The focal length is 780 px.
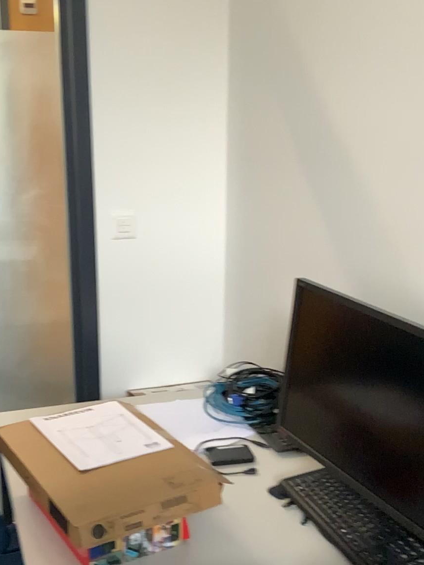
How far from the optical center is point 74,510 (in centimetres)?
136

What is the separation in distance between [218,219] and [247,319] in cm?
36

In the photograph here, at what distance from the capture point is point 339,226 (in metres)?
1.88

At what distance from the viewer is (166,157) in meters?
2.51

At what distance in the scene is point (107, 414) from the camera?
1.75 metres

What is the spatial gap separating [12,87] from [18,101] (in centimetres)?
5

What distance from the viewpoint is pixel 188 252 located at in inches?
103

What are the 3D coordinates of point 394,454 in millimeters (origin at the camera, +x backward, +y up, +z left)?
(-1441, -321, -340)

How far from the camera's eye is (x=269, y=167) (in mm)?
2250

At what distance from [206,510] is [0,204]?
1.31 m

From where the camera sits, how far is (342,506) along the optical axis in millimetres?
1600

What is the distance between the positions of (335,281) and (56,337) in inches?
44.3

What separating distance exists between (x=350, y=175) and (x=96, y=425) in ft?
2.65

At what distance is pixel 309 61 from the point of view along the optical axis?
6.47 ft

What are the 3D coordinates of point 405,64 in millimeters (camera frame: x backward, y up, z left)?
(-1583, 434, -387)

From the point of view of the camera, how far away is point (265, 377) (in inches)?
88.9

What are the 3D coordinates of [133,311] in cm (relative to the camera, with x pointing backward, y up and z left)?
(-260, -10, 26)
